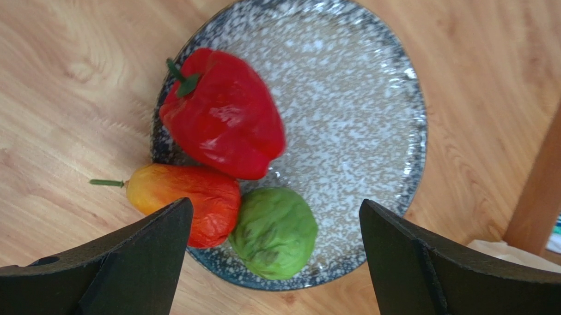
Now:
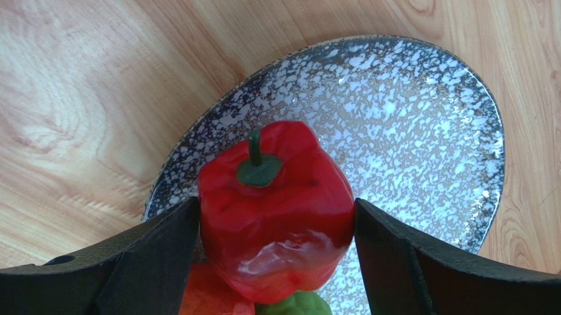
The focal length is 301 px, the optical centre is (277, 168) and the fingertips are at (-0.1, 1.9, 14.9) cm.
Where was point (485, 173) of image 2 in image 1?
[408, 93]
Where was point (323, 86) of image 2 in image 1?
[267, 27]
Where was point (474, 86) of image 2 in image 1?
[374, 21]
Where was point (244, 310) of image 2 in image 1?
[229, 189]
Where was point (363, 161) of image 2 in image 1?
[309, 86]
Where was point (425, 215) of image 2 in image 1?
[373, 135]
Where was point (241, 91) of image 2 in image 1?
[210, 25]
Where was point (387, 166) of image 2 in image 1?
[329, 90]
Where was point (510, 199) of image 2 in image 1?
[444, 127]
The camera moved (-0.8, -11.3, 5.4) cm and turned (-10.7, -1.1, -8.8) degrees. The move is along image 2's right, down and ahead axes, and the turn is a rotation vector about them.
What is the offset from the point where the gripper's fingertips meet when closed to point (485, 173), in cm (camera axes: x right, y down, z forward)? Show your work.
In image 1: (408, 93)
Lens distortion: small
With the camera's turn undone = (408, 93) rotated by (10.7, 1.1, 8.8) degrees = (438, 52)
Parallax in y = 52 - 173 = -121 px
Pixels from centre = 52 - 168 = -116 px
Depth = (focal length × move down - pixels from centre × move ahead) / parallax = (301 × (-11.3) - (-116) × 5.4) / (-121) = (-3401.3 - (-626.4)) / (-121) = -2774.9 / (-121) = 22.9 cm
Right of the camera ≈ 16.0 cm
Down from the camera ≈ 0.4 cm
Offset = (right, down, depth) - fingertips = (16.0, 0.4, 22.9) - (-0.1, 1.9, 14.9) = (16.1, -1.5, 8.0) cm
If I closed now, would that point be between the fingertips? no
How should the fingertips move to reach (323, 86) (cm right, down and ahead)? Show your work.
In image 1: (267, 27)
Lens distortion: small
With the camera's turn undone = (267, 27) rotated by (10.7, 1.1, 8.8) degrees = (301, -48)
Parallax in y = -48 - 86 = -134 px
Pixels from centre = -48 - 168 = -216 px
Depth = (focal length × move down - pixels from centre × move ahead) / parallax = (301 × (-11.3) - (-216) × 5.4) / (-134) = (-3401.3 - (-1166.4)) / (-134) = -2234.9 / (-134) = 16.7 cm
Right of the camera = (x - centre x) × depth / focal length = (323 - 277) × 16.7 / 301 = 2.6 cm
Down from the camera = (y - centre y) × depth / focal length = (86 - 168) × 16.7 / 301 = -4.5 cm
Offset = (right, down, depth) - fingertips = (2.6, -4.5, 16.7) - (-0.1, 1.9, 14.9) = (2.7, -6.4, 1.8) cm
If I closed now, would that point be between the fingertips? no
